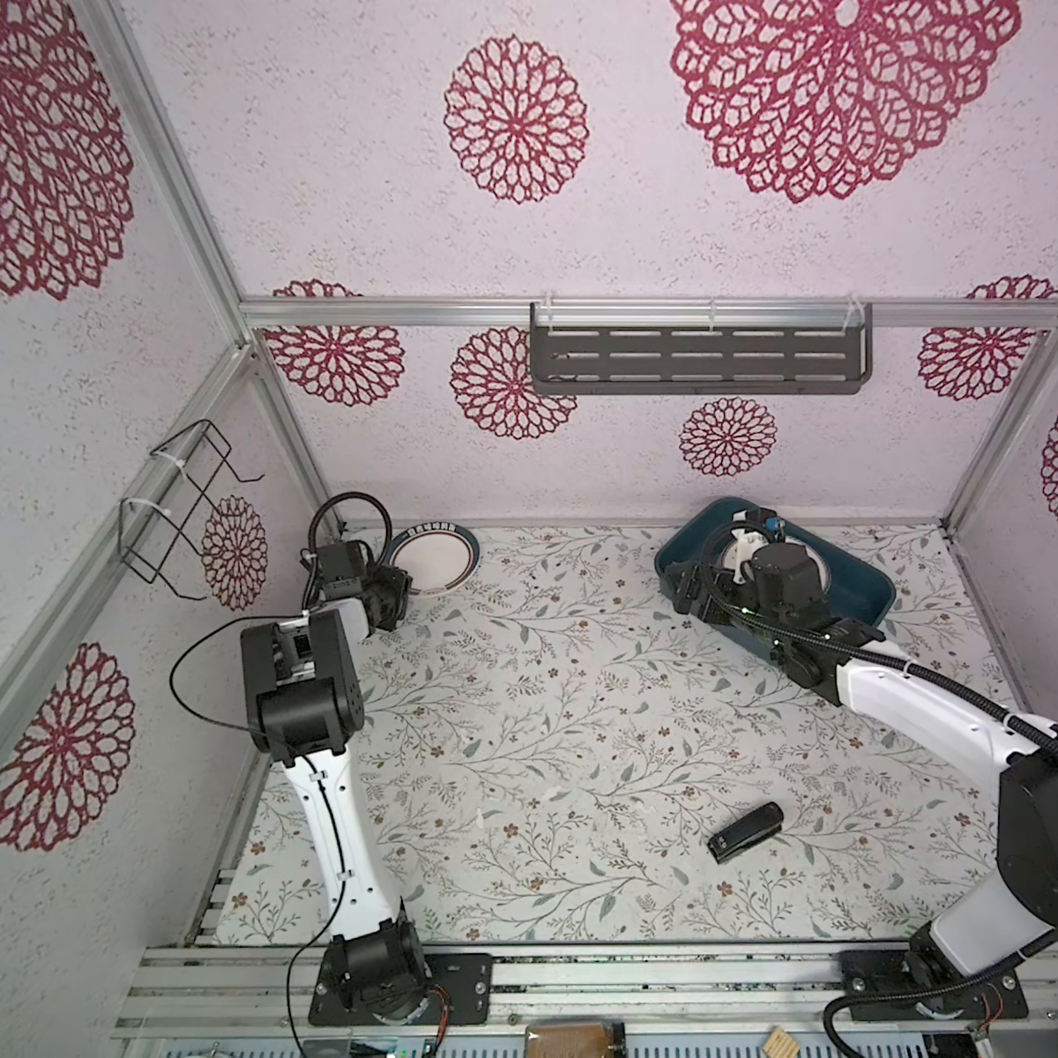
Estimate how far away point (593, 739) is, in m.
0.963
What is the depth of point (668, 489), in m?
1.244
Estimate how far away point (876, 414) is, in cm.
112.3
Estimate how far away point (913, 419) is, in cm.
112.9
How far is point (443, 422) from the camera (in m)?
1.118
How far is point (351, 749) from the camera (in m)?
0.639
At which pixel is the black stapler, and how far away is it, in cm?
(770, 816), 84.8 cm
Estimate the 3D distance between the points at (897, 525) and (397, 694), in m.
0.954
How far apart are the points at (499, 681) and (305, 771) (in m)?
0.417
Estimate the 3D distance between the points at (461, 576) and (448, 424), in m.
0.261
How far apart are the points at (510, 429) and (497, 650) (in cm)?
38.2
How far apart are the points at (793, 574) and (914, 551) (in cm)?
67.3
